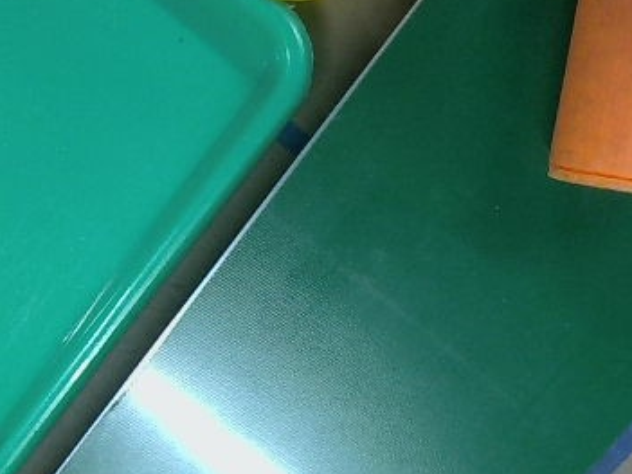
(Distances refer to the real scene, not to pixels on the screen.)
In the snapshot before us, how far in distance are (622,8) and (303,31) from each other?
127 millimetres

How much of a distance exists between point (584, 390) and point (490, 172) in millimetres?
85

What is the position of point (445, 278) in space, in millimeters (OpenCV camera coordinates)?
(45, 14, 291)

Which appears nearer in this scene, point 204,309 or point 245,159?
point 204,309

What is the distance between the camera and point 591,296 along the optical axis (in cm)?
28.6

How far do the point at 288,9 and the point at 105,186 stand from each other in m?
0.11

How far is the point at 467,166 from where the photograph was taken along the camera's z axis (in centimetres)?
28.6

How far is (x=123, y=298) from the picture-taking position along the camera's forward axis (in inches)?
13.64

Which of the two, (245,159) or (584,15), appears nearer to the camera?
(584,15)

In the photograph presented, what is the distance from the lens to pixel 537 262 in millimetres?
287

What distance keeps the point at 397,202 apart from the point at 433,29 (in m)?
0.06

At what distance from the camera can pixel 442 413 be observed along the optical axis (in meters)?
0.30

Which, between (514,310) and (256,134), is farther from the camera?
(256,134)

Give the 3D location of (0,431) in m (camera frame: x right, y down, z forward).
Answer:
(-0.136, 0.085, 0.375)

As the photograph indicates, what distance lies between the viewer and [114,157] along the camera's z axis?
1.190ft

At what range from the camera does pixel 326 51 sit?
0.35 m

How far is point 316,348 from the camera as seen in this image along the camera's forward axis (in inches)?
11.74

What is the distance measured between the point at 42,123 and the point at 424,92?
0.553ft

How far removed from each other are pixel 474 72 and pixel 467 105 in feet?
0.04

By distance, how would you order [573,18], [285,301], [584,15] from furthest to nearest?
[285,301] → [573,18] → [584,15]

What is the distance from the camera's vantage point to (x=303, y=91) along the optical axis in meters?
0.33

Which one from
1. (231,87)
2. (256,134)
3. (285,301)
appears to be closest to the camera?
(285,301)

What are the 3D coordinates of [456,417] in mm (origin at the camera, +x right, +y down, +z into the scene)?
(50, 65, 296)
